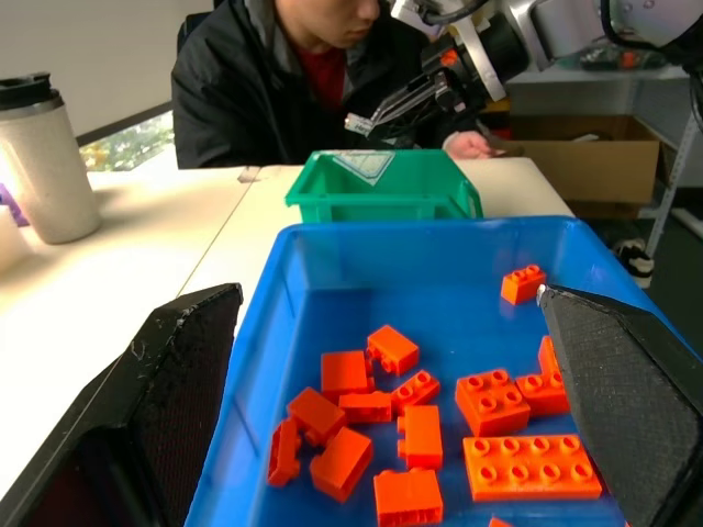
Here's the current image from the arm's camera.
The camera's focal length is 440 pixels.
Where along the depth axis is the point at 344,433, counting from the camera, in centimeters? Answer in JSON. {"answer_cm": 22.5}
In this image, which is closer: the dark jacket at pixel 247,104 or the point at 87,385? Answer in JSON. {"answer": "point at 87,385"}
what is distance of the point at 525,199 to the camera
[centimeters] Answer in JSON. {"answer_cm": 50.5}
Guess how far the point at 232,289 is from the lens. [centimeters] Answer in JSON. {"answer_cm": 9.4}
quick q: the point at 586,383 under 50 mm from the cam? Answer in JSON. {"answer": false}
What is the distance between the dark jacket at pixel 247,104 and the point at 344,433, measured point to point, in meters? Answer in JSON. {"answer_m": 0.657}
